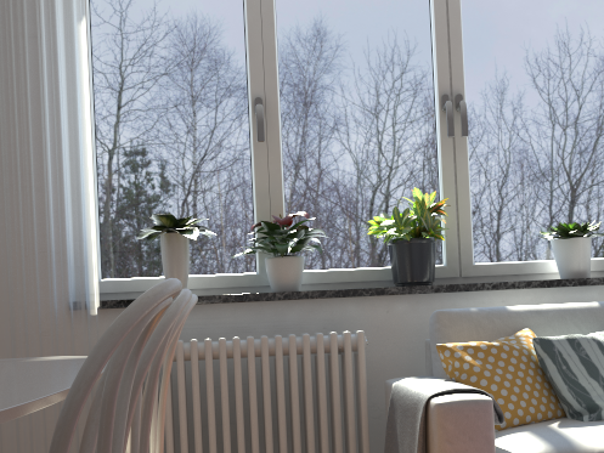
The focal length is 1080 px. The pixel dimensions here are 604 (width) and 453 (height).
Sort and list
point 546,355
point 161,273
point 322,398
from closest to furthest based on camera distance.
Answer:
point 546,355
point 322,398
point 161,273

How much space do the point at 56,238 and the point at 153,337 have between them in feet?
7.04

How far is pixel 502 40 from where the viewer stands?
4.47 meters

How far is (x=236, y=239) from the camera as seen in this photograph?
14.2ft

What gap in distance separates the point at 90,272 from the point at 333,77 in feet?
4.15

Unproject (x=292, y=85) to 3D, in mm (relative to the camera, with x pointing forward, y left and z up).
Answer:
(4386, 36, 564)

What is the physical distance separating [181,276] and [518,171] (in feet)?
4.78

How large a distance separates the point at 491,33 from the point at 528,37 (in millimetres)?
157

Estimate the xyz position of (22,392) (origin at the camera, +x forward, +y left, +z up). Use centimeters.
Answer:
(154, 39, -23)

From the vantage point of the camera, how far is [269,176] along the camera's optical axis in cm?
431

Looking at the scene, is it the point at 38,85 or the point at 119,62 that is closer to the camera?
the point at 38,85

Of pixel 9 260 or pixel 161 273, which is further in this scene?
pixel 161 273

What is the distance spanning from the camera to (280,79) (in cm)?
439

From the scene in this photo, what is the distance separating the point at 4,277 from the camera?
393 centimetres

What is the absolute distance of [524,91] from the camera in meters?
4.46

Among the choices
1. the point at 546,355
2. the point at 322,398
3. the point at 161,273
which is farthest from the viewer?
the point at 161,273

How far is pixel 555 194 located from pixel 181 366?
1.73 meters

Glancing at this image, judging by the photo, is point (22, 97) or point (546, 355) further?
point (22, 97)

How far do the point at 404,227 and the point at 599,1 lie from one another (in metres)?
1.35

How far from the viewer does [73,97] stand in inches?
157

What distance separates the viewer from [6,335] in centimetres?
391

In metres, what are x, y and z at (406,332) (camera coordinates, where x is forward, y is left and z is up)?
(4.09, -0.40, -0.40)

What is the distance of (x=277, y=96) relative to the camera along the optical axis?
4340mm
